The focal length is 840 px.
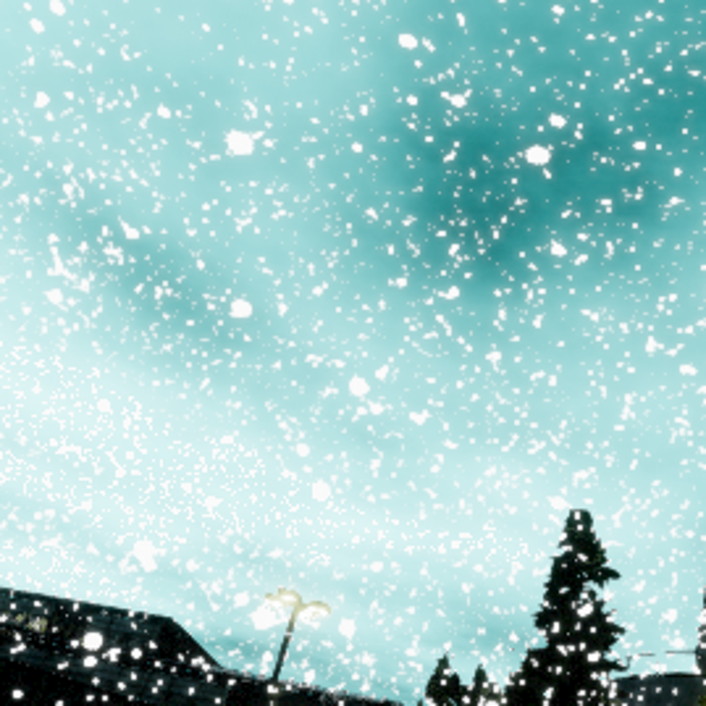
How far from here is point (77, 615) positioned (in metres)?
41.6

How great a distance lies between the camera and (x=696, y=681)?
36194 millimetres

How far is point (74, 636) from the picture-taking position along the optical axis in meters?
40.9

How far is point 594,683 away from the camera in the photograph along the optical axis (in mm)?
34335

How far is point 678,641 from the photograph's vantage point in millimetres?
11440
